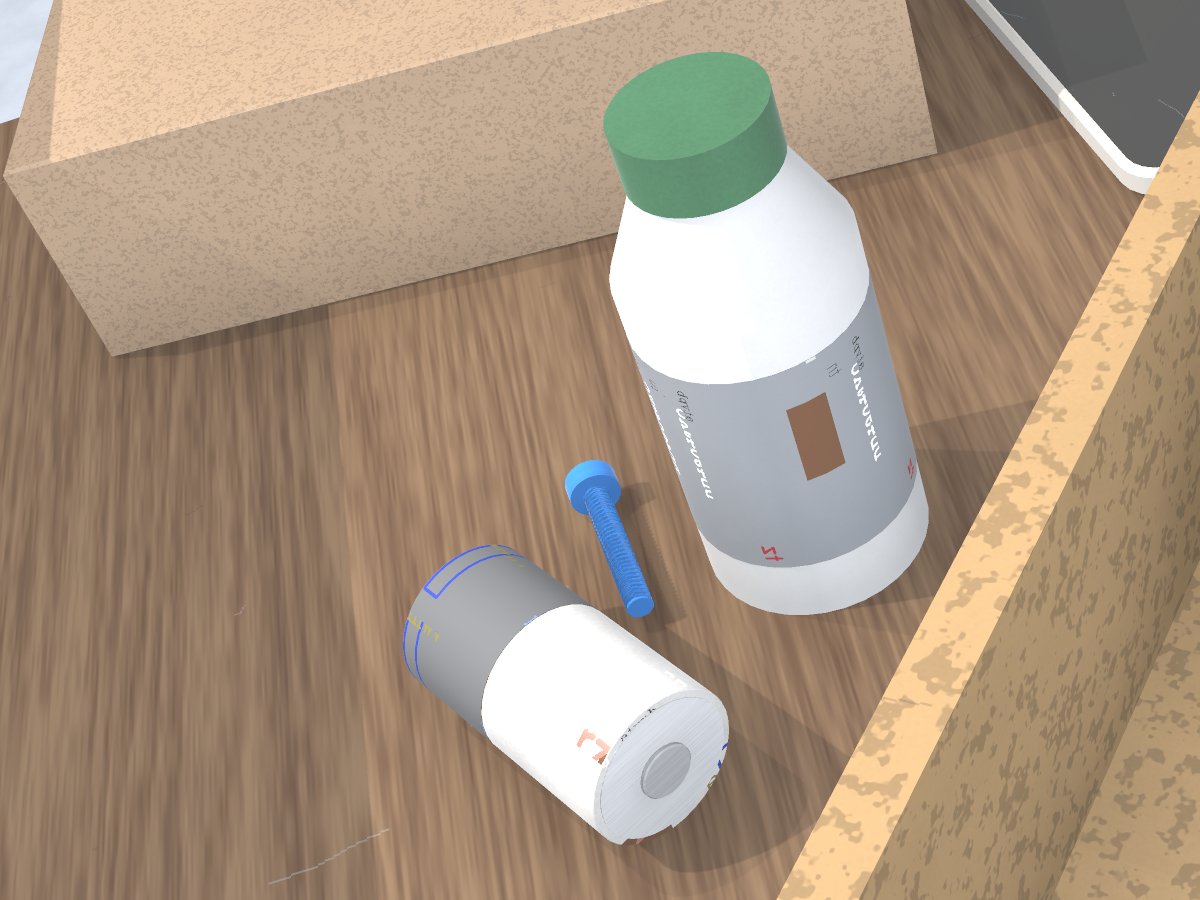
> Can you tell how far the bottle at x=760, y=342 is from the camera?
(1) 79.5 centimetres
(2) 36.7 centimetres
(2)
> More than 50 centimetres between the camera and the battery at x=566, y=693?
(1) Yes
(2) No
(2)
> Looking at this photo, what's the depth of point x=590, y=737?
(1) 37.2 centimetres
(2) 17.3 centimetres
(1)
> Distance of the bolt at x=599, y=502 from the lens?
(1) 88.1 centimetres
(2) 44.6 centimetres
(2)
